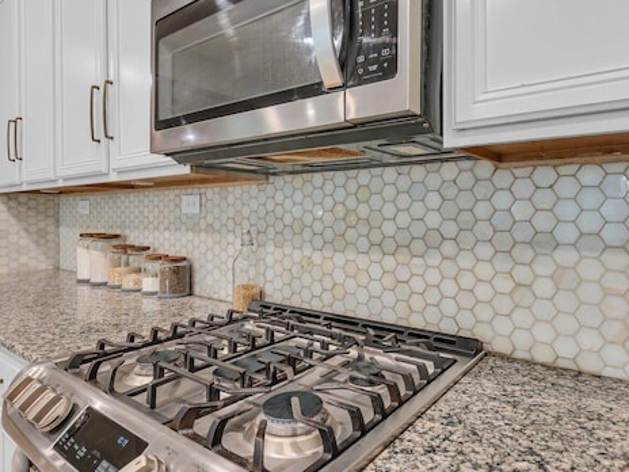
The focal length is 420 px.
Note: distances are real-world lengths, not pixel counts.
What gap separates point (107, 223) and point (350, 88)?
194 cm

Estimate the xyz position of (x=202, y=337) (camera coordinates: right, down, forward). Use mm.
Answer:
(-291, 266, 1168)

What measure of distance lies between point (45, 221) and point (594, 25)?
2.90m

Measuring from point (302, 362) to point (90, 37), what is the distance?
1.47 metres

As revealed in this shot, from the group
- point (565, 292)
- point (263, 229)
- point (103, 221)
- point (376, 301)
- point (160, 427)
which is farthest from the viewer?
point (103, 221)

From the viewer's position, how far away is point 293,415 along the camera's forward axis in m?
0.64

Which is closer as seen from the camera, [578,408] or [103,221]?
[578,408]

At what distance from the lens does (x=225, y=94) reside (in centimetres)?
100

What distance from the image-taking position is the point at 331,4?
0.74 m

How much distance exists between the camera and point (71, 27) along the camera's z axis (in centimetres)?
174

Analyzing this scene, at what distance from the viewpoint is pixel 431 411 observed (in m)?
0.71

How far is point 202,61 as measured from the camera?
3.47ft

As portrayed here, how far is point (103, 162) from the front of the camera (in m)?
1.57

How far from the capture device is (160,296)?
1.73m

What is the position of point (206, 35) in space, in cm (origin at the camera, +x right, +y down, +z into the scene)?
(-26, -49, 104)

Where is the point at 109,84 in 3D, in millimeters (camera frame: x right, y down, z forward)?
(-705, -527, 1527)

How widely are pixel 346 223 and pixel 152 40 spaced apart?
74cm

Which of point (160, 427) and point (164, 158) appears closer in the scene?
point (160, 427)

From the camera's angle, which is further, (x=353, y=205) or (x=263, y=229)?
(x=263, y=229)

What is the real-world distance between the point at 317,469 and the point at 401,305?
24.7 inches

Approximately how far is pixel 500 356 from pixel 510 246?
26 centimetres

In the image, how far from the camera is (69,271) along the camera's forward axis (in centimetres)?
262

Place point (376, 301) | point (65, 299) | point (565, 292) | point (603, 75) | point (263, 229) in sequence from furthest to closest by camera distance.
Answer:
point (65, 299), point (263, 229), point (376, 301), point (565, 292), point (603, 75)
